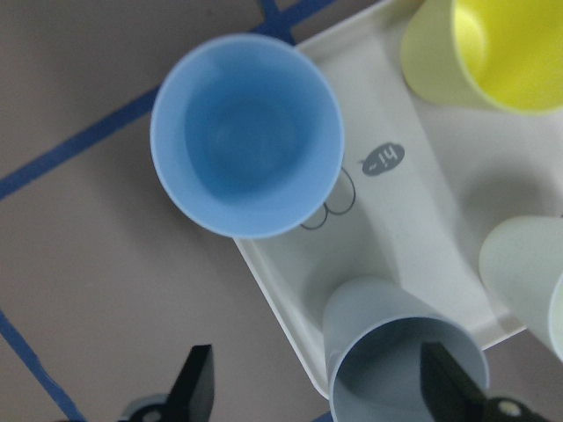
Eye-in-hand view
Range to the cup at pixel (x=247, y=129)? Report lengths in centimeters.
23.5
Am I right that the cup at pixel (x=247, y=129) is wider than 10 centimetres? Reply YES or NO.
NO
